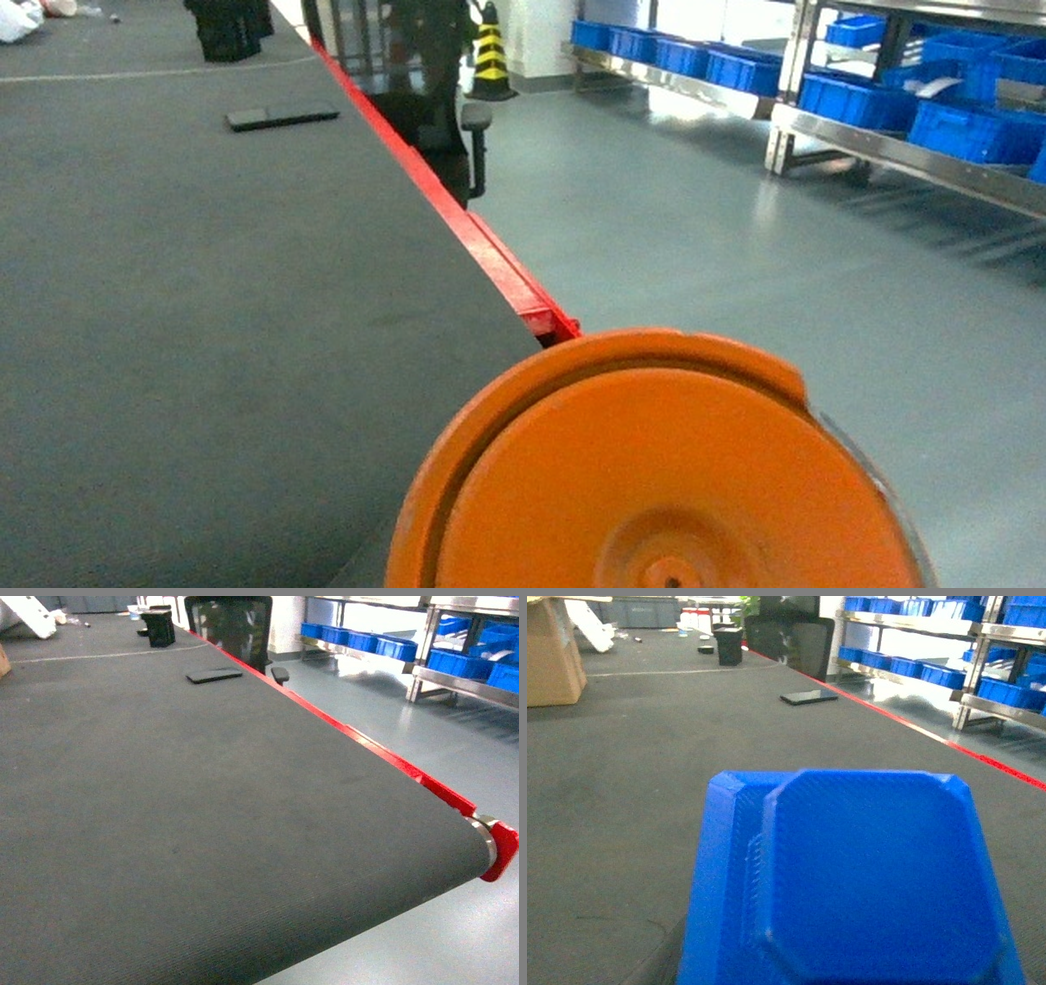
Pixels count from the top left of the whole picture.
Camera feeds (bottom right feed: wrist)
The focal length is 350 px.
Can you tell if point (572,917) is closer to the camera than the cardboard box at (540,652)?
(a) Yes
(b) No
(a) Yes
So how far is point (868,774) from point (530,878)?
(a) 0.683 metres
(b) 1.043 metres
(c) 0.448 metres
(c) 0.448 metres
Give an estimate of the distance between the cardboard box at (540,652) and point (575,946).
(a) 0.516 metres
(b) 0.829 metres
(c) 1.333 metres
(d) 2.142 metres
(b) 0.829 metres
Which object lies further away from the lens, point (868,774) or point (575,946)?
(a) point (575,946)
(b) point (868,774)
(a) point (575,946)
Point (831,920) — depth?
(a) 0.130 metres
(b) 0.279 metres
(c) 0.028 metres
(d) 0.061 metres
(d) 0.061 metres
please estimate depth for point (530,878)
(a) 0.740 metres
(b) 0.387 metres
(b) 0.387 metres
